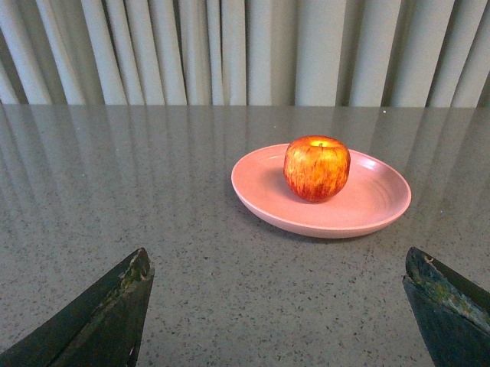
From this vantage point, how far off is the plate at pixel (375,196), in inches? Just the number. 13.6
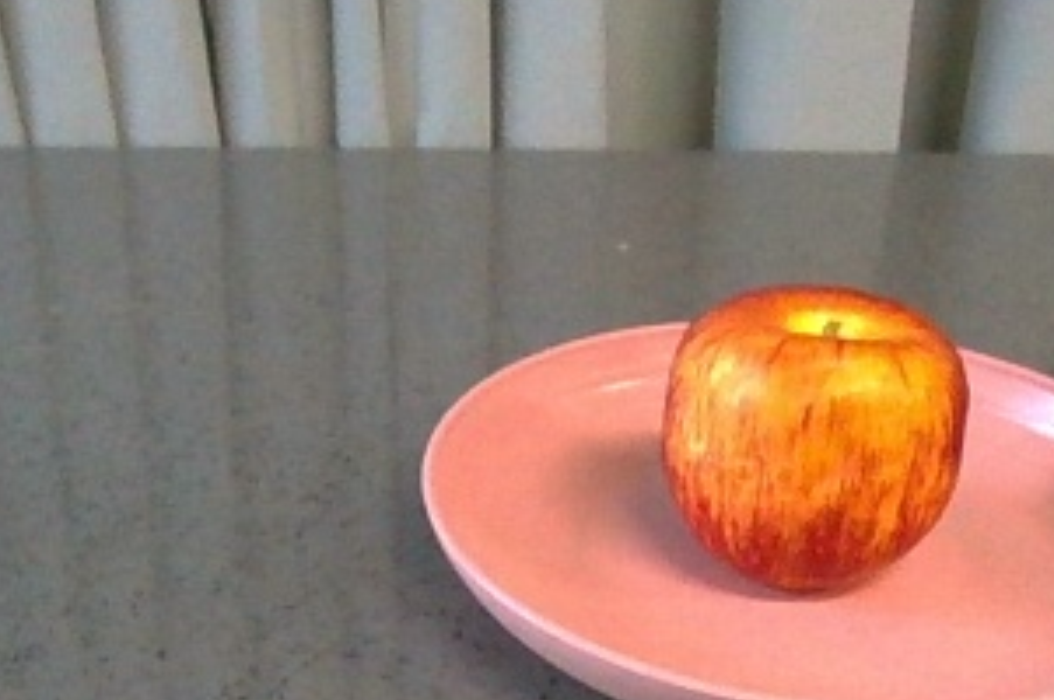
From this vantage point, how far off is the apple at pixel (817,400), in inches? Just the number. 11.9
